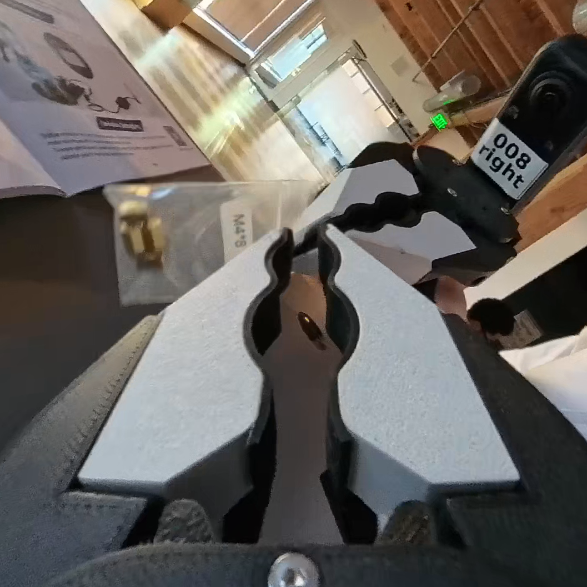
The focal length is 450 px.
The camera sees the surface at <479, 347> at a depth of 8.6 centimetres.
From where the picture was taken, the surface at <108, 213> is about 22.2 centimetres away.
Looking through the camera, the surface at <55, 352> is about 15.0 centimetres away.
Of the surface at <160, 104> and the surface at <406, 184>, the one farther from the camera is the surface at <160, 104>.
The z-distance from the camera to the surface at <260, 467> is 7.8 centimetres.
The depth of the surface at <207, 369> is 8.4 centimetres.
